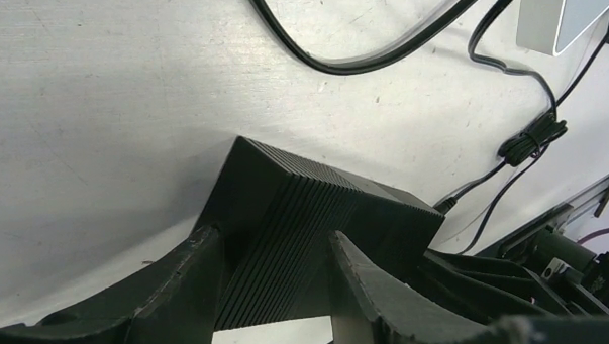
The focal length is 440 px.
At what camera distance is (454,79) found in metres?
0.238

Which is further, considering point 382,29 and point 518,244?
point 518,244

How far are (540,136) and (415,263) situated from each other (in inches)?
6.46

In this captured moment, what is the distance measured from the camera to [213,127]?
14.7 centimetres

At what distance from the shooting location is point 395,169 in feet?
0.788

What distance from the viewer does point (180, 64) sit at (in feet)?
0.421

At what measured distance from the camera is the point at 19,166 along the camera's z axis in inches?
4.36

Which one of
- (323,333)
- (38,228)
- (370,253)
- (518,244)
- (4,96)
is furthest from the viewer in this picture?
(518,244)

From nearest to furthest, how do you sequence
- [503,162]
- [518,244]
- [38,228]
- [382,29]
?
[38,228]
[382,29]
[503,162]
[518,244]

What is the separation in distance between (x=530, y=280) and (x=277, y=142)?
18.7 cm

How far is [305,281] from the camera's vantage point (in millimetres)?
179

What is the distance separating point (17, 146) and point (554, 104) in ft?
1.198

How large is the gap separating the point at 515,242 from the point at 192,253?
44.6cm

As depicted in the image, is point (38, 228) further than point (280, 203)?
No

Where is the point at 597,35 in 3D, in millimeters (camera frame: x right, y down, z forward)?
(230, -107, 352)

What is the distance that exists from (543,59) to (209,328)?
287mm

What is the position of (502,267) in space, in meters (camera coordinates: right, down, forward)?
(0.125, 0.061, 0.277)

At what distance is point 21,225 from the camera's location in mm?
118

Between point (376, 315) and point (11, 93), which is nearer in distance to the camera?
point (376, 315)

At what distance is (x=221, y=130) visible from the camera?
150 millimetres

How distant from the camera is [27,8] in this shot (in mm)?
97

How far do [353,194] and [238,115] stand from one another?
56mm

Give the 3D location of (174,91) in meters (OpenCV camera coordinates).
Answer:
(-0.039, -0.024, 0.131)
